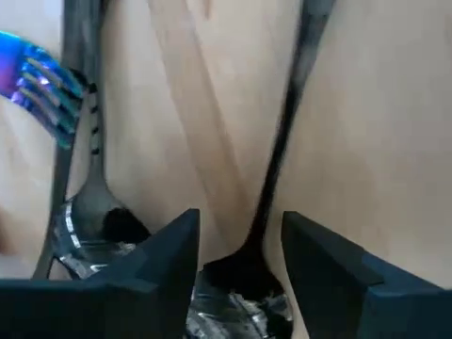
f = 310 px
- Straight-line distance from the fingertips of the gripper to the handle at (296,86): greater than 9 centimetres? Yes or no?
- no
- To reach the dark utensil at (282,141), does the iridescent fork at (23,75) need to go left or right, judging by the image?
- right
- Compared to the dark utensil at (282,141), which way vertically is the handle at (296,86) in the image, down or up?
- up
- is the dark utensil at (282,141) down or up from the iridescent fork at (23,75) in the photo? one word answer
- down
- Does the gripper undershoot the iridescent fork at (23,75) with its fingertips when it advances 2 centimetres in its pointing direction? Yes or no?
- yes
